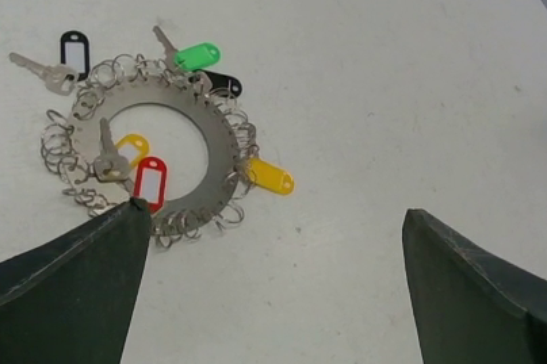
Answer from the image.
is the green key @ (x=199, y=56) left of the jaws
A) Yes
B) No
A)

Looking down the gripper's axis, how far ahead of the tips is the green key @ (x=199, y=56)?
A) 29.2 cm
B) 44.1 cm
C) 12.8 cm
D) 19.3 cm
A)

